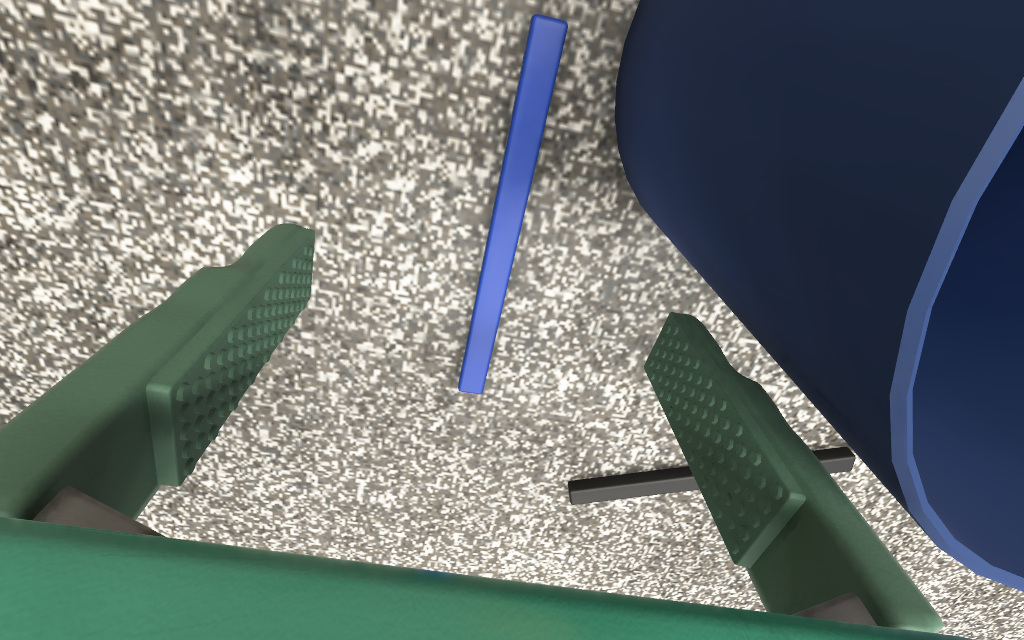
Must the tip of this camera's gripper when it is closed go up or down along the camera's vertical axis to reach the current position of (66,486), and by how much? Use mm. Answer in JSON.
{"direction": "down", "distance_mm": 25}

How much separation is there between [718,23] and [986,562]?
0.124 metres

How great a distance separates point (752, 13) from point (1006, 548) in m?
0.122

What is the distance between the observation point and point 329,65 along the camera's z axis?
195 millimetres

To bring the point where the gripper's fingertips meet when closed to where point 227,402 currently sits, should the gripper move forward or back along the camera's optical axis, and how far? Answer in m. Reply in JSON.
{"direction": "back", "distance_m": 0.050}

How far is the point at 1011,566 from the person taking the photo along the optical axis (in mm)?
94

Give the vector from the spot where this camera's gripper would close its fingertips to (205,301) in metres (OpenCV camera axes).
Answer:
(-0.052, 0.001, -0.055)

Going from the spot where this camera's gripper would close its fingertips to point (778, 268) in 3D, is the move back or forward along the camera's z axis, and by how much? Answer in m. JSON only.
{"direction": "back", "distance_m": 0.054}

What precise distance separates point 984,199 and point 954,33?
199 millimetres

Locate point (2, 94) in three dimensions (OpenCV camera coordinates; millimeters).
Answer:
(-204, -90, 196)

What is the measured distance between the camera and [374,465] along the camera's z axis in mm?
306

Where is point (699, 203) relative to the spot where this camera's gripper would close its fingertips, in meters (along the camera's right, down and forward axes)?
(0.054, -0.026, -0.019)

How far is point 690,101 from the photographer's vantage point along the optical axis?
12.6 cm

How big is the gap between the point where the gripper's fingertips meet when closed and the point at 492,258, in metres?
0.086

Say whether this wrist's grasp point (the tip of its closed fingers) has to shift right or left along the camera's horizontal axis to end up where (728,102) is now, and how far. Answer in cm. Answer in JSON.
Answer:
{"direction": "right", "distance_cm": 5.2}

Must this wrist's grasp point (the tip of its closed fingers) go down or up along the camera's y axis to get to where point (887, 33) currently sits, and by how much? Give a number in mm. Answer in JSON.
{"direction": "up", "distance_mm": 34}

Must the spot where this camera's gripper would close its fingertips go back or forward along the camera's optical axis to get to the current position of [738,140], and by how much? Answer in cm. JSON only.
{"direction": "back", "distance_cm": 4.4}

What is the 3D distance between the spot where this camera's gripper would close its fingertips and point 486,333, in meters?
0.103

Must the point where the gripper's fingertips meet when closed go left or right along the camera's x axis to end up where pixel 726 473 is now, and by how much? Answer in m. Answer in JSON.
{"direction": "right", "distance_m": 0.053}

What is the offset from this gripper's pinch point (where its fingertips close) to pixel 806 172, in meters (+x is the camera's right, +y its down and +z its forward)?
(0.053, -0.020, -0.066)
